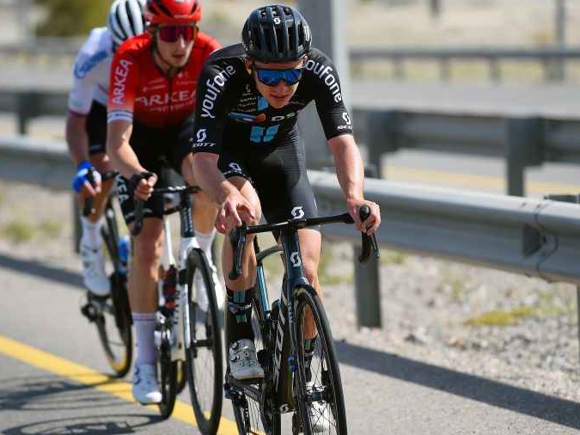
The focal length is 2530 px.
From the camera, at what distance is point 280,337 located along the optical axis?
10198 mm

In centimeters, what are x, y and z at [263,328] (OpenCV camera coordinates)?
(-11, 46, 1057)

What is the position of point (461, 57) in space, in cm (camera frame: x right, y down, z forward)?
(399, -372, 5893)

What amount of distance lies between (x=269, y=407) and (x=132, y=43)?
2.63m

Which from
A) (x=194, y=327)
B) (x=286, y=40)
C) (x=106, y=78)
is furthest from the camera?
(x=106, y=78)

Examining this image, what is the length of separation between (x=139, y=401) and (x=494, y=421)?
1.84 meters

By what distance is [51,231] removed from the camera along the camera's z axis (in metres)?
25.6

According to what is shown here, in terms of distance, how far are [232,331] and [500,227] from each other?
11.2 ft

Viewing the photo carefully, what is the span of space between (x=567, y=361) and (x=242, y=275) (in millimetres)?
4287

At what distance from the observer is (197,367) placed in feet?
40.6

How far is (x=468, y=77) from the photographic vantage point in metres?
63.5

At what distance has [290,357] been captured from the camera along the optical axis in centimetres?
997

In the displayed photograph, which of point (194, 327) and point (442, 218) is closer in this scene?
point (194, 327)

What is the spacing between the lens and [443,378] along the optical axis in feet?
44.3

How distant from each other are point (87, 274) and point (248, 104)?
4.51 m

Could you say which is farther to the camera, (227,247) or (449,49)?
(449,49)

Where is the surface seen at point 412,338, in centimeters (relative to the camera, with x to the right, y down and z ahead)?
(76, 75, 1570)

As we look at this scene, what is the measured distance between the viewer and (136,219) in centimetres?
1233

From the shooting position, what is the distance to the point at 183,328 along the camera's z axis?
12.2 meters

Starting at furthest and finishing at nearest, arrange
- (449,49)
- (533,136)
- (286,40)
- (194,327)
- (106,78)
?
(449,49) > (533,136) > (106,78) > (194,327) > (286,40)

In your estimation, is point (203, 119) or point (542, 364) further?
point (542, 364)

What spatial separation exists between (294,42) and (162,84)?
9.59 ft

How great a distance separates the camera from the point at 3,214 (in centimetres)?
2873
